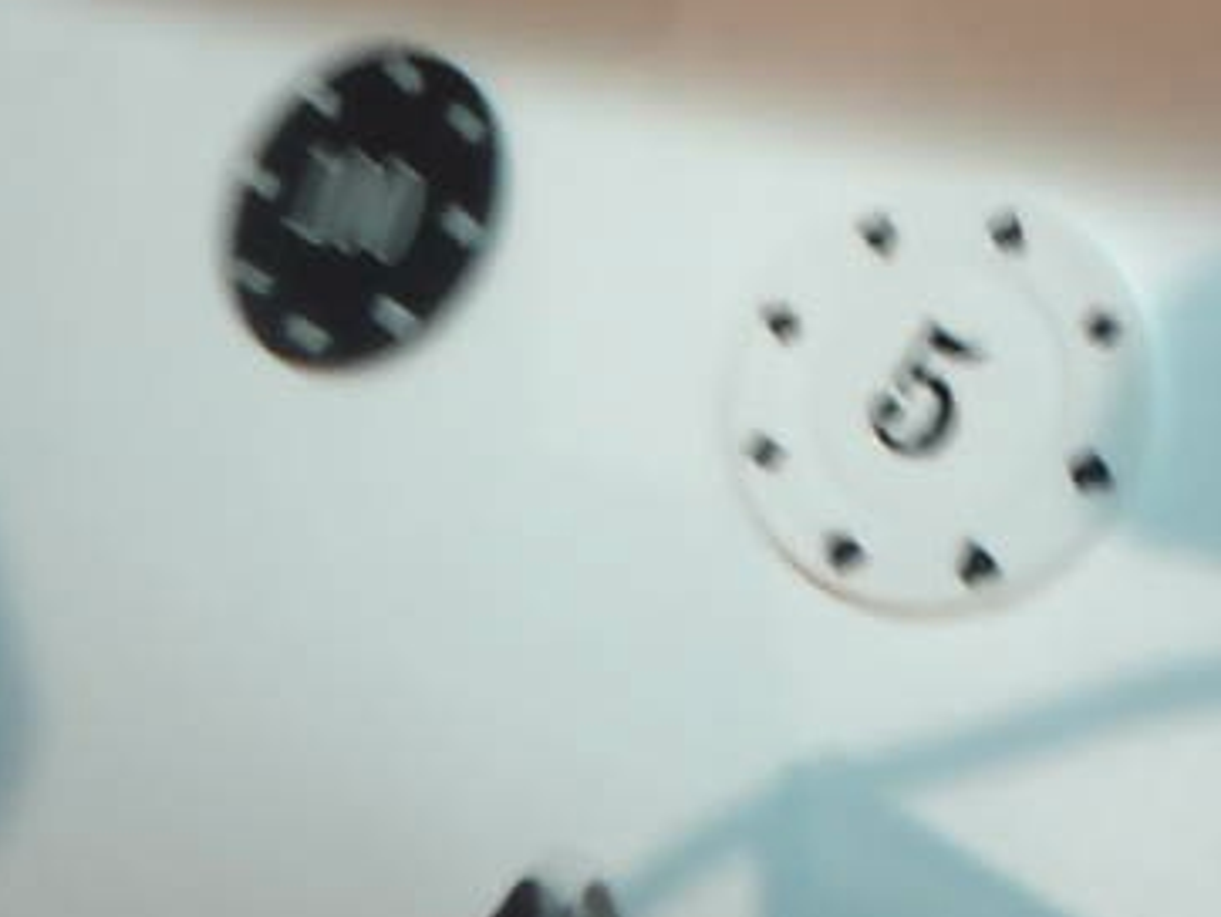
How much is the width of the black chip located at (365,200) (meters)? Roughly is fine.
0.04 m
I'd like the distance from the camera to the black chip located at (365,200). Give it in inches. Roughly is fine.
7 in
